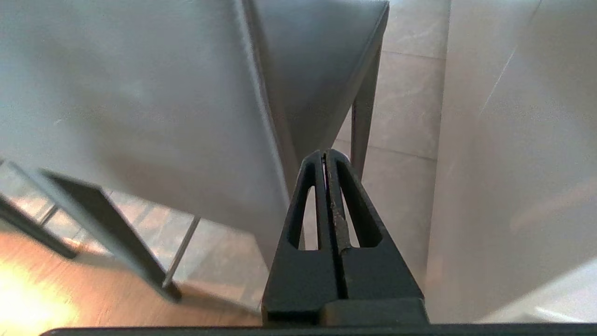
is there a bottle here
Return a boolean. false
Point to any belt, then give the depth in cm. I'd need a view that shows the belt, and this one doesn't.
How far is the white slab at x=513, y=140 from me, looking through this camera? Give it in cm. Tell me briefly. Relative to the camera, the white slab at x=513, y=140 sits at a depth of 35.6 centimetres.
